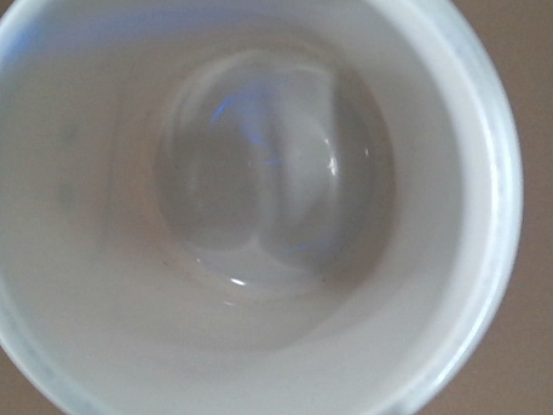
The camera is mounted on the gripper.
**Question:** What depth does the camera see the surface at (133, 127) at? Answer in centimetres. Return JSON.
**Answer:** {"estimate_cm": 13.7}

**Question:** Measure the surface at (125, 161) to the surface at (366, 137), straight line. Answer in centimetres. Return JSON.
**Answer:** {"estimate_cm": 7.5}

**Question:** How far is the white mug located at (234, 203) from where the picture was taken? Answer in centimetres. Return JSON.
**Answer:** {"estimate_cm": 15.7}

